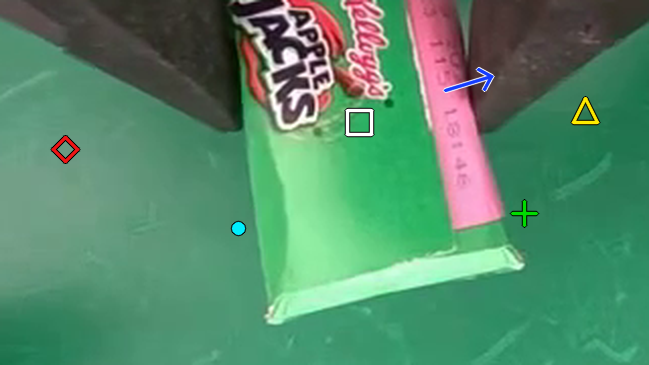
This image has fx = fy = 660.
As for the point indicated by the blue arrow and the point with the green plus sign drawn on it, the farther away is the point with the green plus sign drawn on it.
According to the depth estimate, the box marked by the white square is 9.3 centimeters from the camera.
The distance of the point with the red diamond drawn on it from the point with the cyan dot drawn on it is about 5.9 centimeters.
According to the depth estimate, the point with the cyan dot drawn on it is 21.7 centimeters from the camera.
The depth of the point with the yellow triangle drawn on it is 21.3 centimeters.
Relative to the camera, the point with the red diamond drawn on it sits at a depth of 22.1 centimeters.
